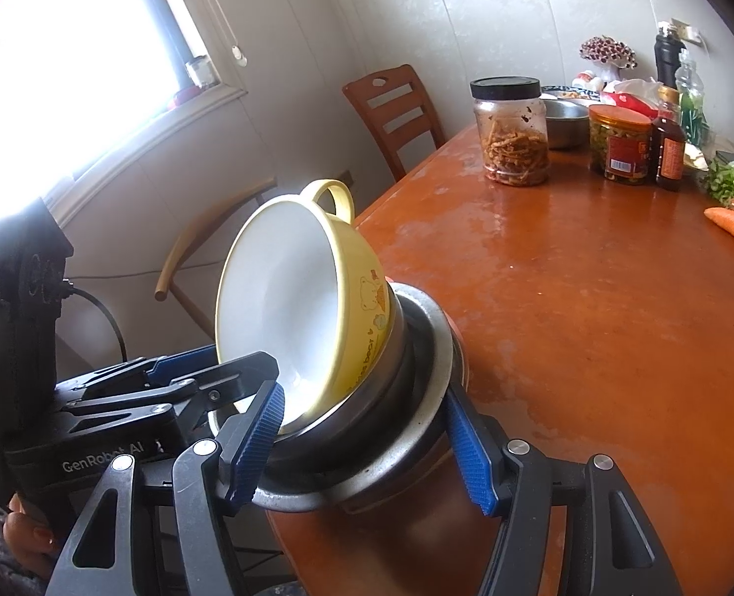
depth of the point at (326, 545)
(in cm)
14.3 centimetres
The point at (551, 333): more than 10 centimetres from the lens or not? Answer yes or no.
yes
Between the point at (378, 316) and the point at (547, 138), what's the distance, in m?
0.372 metres
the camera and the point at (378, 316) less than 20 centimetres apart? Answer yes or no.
yes
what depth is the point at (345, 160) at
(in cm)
123.4 centimetres
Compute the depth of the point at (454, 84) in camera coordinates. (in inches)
39.1 inches
